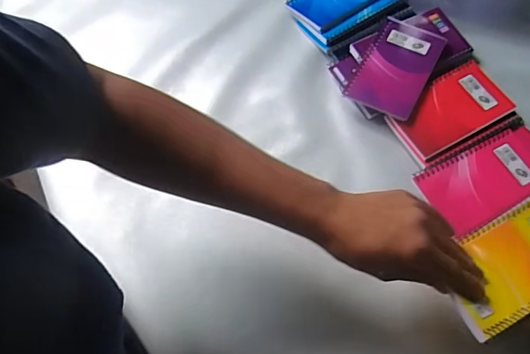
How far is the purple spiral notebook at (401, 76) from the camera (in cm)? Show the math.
Edges: (415, 26), (373, 109)
Actual span ≈ 11.1 cm
Apparent span = √((415 − 373)² + (109 − 26)²) = 93 px
Focal length ≈ 440 px
Distance = focal length × actual span / apparent span = 440 × 11.1 / 93 = 52.5 cm
